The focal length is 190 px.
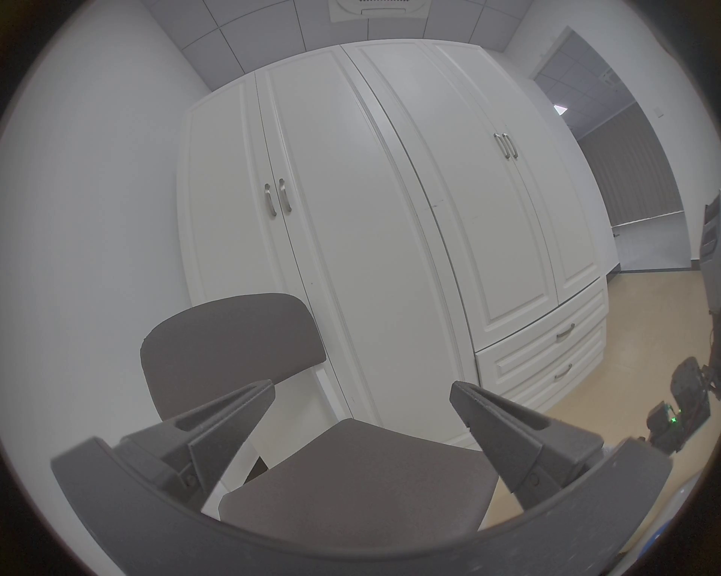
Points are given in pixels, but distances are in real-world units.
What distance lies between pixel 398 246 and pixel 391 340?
250 millimetres

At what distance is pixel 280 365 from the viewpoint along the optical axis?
1.260ft

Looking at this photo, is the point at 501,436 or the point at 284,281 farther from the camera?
the point at 284,281

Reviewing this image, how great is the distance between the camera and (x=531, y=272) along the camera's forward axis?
0.505 metres

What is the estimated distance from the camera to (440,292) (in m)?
0.506

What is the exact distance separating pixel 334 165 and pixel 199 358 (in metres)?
0.576

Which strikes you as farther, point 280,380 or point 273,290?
point 273,290

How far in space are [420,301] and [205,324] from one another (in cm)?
50.3

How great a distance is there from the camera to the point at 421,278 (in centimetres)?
50.6

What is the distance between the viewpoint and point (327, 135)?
0.497 m

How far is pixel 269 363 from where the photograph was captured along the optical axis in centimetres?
37.0

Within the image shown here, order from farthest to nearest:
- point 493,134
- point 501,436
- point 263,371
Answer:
point 493,134, point 263,371, point 501,436

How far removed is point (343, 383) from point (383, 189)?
55.2 centimetres

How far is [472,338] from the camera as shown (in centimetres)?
50.8

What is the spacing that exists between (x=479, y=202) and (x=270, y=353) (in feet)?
2.257

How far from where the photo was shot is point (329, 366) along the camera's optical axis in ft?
1.678

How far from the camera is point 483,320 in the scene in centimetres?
50.9

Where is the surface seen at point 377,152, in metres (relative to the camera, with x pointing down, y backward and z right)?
(-0.400, -0.498, 0.050)

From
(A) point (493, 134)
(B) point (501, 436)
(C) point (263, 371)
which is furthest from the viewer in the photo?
(A) point (493, 134)

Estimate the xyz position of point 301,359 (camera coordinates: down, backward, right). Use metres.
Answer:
(0.162, -0.419, -0.133)

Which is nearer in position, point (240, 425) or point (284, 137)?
point (240, 425)

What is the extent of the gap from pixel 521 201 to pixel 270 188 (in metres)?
0.800

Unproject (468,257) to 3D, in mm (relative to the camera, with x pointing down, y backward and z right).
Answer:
(-89, -504, 307)
